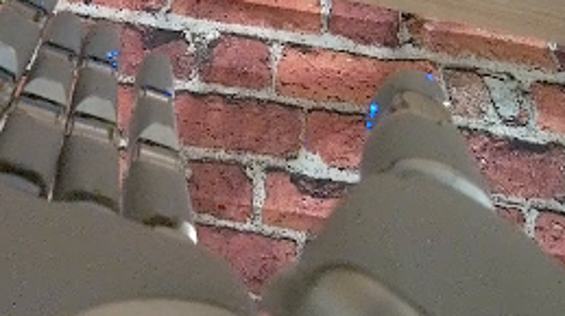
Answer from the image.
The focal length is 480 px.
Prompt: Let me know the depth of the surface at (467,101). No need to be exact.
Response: Estimated at 63 cm.

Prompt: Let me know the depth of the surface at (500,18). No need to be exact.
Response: Estimated at 61 cm.

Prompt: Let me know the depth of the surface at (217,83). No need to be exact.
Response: Estimated at 58 cm.

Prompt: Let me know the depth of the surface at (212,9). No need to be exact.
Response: Estimated at 57 cm.

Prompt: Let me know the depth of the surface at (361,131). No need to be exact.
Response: Estimated at 59 cm.

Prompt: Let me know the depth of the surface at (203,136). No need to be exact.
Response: Estimated at 57 cm.

